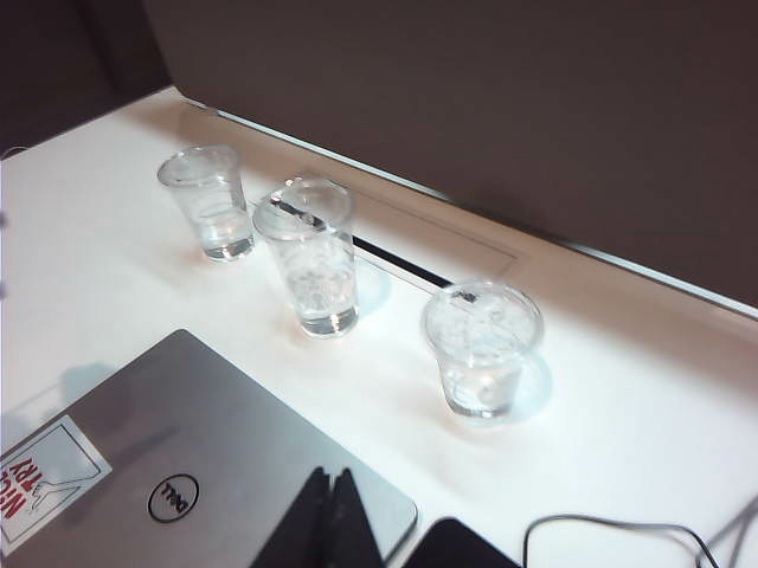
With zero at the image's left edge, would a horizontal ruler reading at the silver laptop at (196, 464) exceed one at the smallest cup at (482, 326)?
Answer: no
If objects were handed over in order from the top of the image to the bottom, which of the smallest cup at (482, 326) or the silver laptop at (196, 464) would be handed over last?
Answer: the silver laptop
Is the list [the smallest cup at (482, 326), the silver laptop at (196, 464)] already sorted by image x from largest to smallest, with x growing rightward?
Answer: yes
